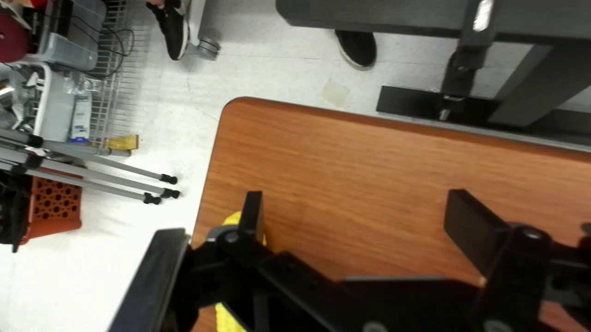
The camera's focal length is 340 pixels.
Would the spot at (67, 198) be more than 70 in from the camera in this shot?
No

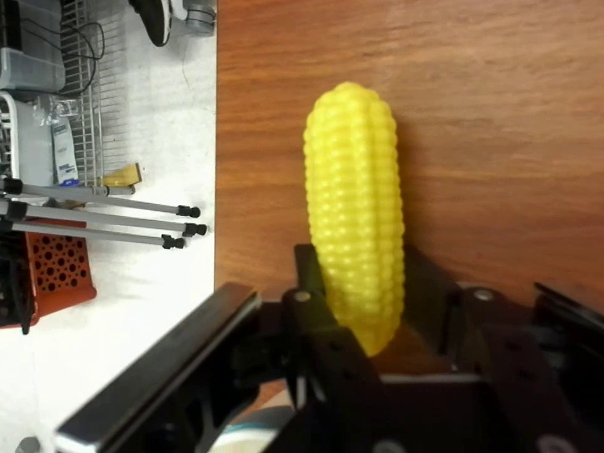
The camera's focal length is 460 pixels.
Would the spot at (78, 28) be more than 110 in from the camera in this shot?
No

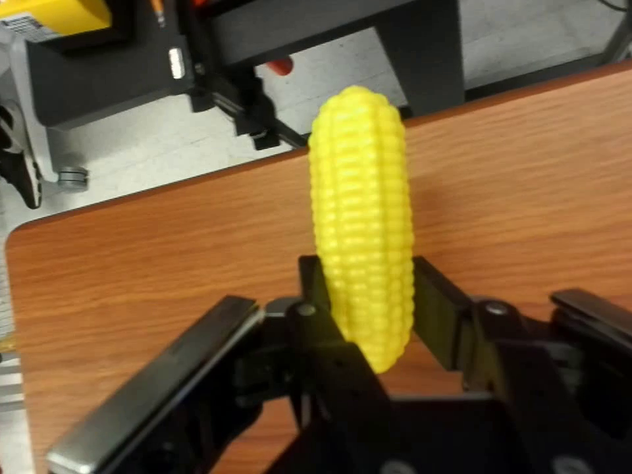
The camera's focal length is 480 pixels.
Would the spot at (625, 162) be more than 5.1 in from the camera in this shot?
Yes

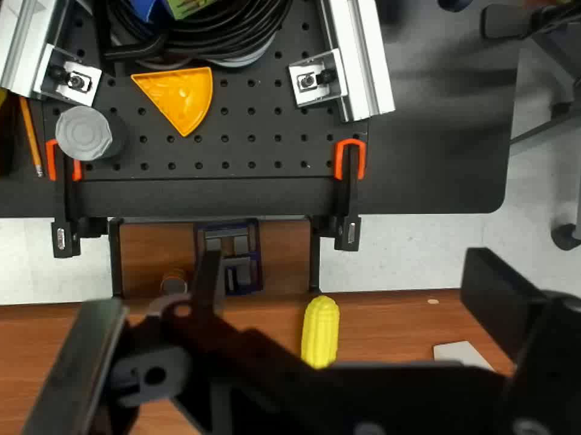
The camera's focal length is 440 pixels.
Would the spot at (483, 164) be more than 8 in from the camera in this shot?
Yes

